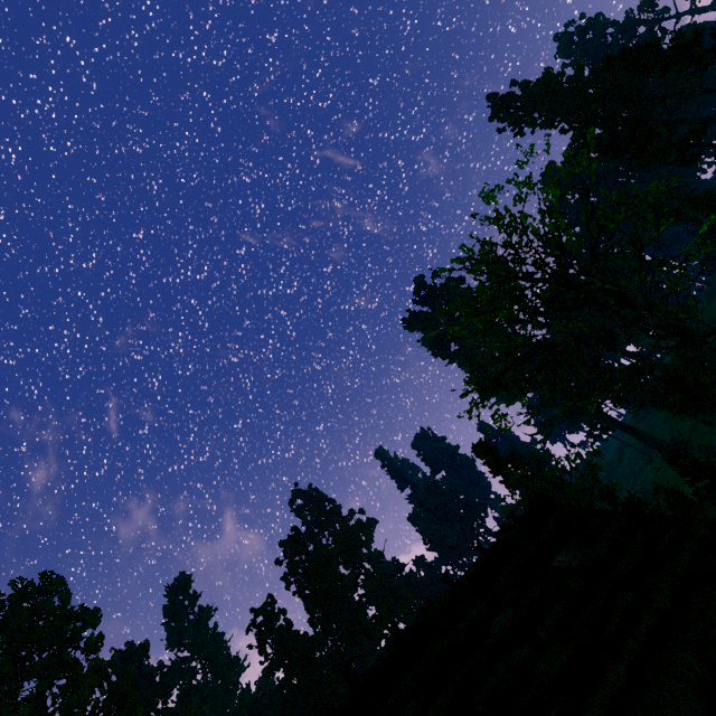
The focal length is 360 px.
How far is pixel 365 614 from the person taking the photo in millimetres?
61500

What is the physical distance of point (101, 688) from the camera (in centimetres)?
4175

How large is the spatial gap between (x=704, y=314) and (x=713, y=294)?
364cm

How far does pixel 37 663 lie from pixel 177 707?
1696 inches

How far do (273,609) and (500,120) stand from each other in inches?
3878

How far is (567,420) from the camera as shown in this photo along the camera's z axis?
69688 millimetres

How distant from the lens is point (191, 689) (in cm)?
7294

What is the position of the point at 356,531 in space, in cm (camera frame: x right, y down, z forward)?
(-32, 3277, 6744)

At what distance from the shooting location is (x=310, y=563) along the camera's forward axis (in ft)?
218

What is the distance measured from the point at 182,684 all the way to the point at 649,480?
103126mm

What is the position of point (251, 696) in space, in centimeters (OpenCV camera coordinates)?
(-2061, 6529, 6906)

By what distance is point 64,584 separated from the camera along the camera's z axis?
181ft

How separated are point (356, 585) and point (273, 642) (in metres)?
15.6

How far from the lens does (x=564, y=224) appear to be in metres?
10.9

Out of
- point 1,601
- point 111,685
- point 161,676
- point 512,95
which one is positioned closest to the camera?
point 111,685

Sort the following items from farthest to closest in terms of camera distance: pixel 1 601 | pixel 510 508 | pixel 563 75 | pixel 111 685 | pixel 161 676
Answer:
pixel 161 676 > pixel 563 75 > pixel 1 601 > pixel 111 685 > pixel 510 508

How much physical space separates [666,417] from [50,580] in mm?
112720

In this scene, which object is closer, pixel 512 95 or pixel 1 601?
pixel 1 601

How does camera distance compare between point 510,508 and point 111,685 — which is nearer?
point 510,508

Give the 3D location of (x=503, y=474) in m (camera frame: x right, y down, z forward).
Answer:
(18.59, 14.89, 45.59)

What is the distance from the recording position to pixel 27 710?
38.7 meters

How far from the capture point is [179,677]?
7444 centimetres

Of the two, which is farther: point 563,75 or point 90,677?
point 563,75
